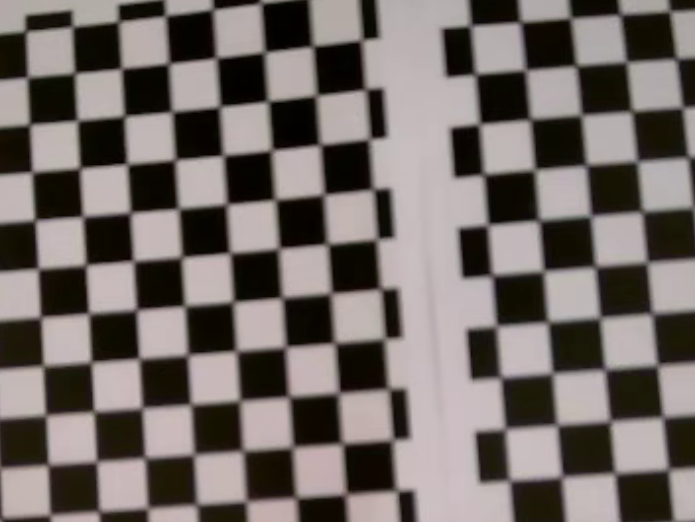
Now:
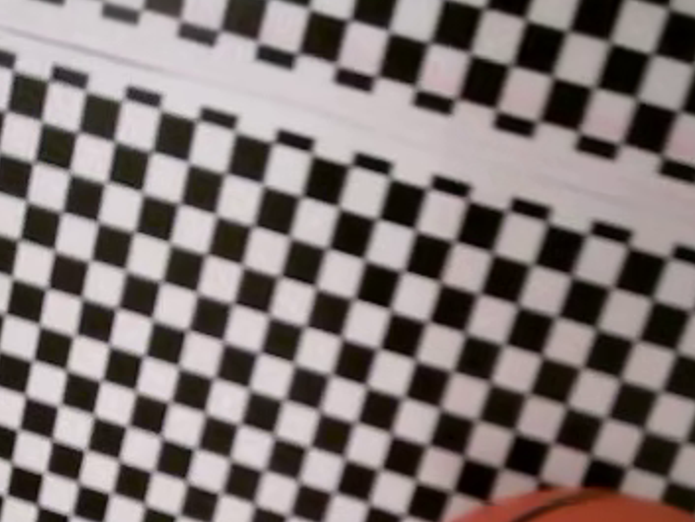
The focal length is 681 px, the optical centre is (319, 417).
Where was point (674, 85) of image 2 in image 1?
out of view
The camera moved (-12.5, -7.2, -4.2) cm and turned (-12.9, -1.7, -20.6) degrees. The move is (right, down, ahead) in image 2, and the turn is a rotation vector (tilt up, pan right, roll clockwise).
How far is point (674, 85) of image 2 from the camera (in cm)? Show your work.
In image 1: out of view, so can't triangulate
Depth by eye ≈ 10.1 cm
